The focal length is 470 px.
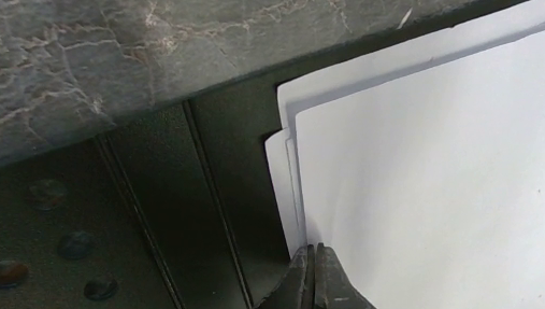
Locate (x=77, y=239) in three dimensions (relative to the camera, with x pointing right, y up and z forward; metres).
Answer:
(-0.046, -0.020, 0.114)

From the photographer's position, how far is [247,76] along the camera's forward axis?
0.115m

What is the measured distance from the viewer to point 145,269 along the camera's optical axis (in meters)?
0.125

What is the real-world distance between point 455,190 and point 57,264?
135 mm

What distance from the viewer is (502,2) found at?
0.141 metres

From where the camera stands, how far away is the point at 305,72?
4.81 inches

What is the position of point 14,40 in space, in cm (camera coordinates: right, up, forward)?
(-4.7, 2.1, 9.2)

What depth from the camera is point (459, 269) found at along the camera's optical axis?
0.657 feet

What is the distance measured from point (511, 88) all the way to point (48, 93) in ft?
0.468

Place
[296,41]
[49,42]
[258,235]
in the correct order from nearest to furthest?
[49,42]
[296,41]
[258,235]

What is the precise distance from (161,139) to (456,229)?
130 millimetres

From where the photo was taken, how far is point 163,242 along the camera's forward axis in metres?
0.124

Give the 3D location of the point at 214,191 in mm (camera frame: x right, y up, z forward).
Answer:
(-15, -10, 125)

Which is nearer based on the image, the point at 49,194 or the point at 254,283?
the point at 49,194

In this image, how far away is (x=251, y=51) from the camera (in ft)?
0.371

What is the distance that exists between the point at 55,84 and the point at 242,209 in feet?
0.184

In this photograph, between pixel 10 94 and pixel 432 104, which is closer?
pixel 10 94

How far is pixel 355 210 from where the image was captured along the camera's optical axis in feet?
0.502

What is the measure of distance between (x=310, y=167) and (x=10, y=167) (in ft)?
0.241

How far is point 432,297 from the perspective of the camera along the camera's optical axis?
200 millimetres

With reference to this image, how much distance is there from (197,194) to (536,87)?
0.426 feet

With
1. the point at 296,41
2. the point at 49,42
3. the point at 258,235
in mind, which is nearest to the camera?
the point at 49,42
